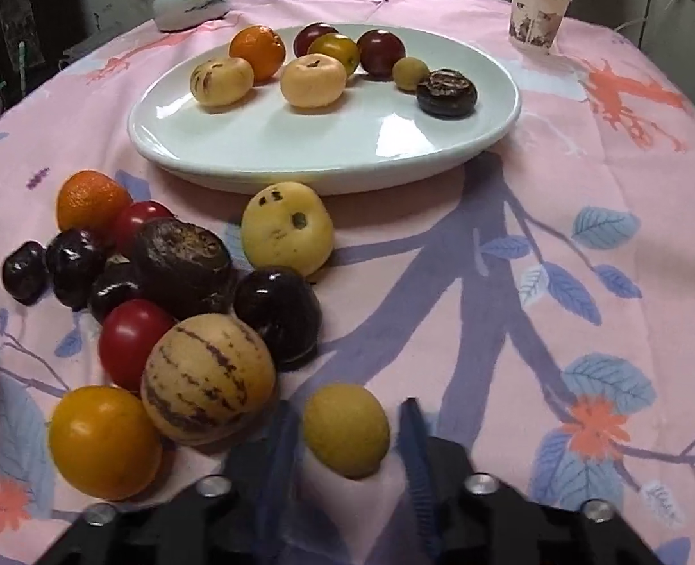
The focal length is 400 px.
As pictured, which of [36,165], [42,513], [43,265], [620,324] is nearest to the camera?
[42,513]

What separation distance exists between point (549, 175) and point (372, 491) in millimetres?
194

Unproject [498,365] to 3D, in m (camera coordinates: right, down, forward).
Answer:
(0.055, 0.030, 0.135)

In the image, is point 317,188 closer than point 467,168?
Yes

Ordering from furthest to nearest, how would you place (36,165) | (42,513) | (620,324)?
(36,165), (620,324), (42,513)

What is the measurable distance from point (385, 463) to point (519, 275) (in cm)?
9.9

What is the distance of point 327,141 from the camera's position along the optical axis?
0.221m

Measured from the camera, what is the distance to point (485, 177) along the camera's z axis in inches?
8.01

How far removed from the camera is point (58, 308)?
158 millimetres

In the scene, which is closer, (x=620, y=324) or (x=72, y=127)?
(x=620, y=324)

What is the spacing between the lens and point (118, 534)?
2.25 inches

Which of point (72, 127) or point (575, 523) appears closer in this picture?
point (575, 523)

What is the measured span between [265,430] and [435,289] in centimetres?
8.6

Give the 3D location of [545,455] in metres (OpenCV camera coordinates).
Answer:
(0.067, 0.057, 0.111)

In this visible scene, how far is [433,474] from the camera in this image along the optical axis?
0.082 metres

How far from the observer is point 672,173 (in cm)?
20.7

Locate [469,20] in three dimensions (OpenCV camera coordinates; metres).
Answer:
(0.164, -0.361, 0.434)

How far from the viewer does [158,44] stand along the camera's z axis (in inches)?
17.75

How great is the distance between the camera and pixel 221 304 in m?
0.145

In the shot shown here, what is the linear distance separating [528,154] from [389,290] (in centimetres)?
13.9

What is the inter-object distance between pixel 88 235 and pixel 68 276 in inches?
0.85

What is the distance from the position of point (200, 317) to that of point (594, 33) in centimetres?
69.1

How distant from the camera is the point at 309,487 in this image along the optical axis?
111 millimetres
